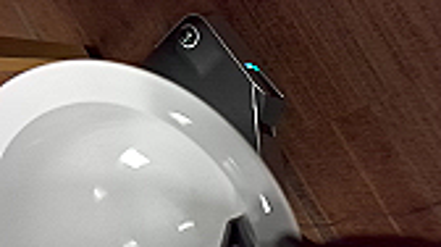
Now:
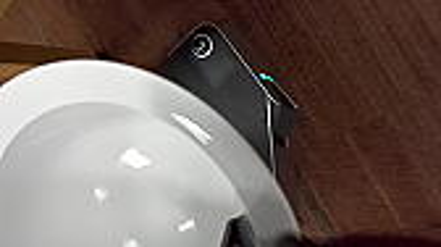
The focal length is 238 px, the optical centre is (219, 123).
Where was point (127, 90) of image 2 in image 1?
moved
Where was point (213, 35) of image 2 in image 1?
[200, 27]
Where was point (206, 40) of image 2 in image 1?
[192, 32]
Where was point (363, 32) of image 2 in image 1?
[347, 23]
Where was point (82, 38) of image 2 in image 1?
[71, 32]
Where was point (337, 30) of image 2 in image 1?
[322, 21]
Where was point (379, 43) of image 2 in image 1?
[362, 33]
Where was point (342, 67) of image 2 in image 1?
[327, 57]
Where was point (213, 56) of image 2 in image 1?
[200, 46]
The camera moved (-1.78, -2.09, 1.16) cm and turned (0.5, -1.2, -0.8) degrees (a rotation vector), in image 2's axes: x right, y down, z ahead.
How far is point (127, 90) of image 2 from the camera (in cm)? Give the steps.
In image 1: it moved, so can't triangulate
Depth: about 12.5 cm
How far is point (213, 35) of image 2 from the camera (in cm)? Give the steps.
In image 1: (200, 27)
Lens distortion: small
Corrected for the turn = (200, 27) rotated by (-0.5, 1.2, 0.8) degrees = (206, 29)
Disparity in x = 206 - 213 = -7 px, too small to triangulate
Depth: about 54.5 cm
